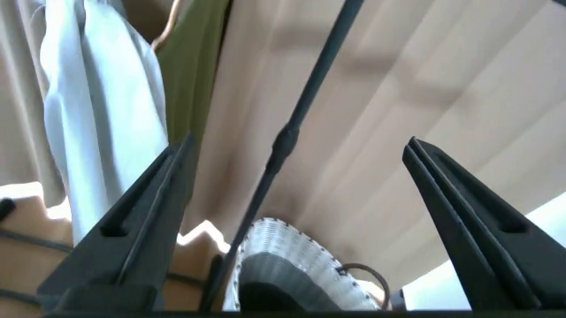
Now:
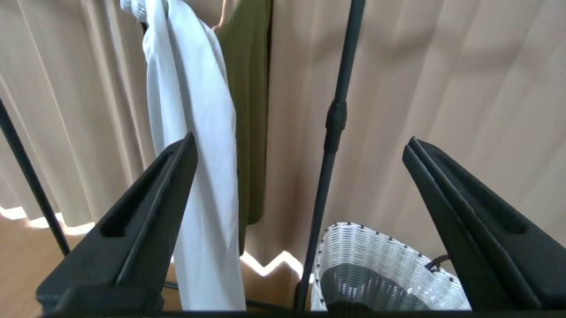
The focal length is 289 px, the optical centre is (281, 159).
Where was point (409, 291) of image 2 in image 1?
[317, 284]
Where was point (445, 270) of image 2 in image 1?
[351, 276]
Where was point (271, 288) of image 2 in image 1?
[188, 258]
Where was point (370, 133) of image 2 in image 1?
[312, 134]
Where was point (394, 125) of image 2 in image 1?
[337, 132]
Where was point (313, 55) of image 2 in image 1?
[272, 47]
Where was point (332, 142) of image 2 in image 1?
[276, 163]
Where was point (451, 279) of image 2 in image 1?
[354, 283]
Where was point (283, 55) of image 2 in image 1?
[239, 38]
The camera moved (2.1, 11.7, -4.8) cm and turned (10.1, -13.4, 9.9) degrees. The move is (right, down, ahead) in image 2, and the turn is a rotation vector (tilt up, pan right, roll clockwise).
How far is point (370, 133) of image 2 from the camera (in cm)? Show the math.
Same point in image 1: (312, 134)
Lens distortion: small
With the camera's turn undone = (312, 134) rotated by (-10.1, 13.4, -9.9) degrees = (383, 174)
Shift in y = 174 - 133 = 41 px
Pixels from centre = 174 - 159 = 15 px
Depth = (focal length * move down - pixels from centre * move ahead) / shift = (289 * 11.7 - 15 * (-4.8)) / 41 = (3381.3 - (-72)) / 41 = 3453.3 / 41 = 84.2 cm
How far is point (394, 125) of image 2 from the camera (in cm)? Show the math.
Same point in image 1: (337, 132)
Lens distortion: small
With the camera's turn undone = (337, 132) rotated by (-10.1, 13.4, -9.9) degrees = (410, 167)
Shift in y = 167 - 125 = 42 px
Pixels from centre = 167 - 159 = 8 px
Depth = (focal length * move down - pixels from centre * move ahead) / shift = (289 * 11.7 - 8 * (-4.8)) / 42 = (3381.3 - (-38.4)) / 42 = 3419.7 / 42 = 81.4 cm
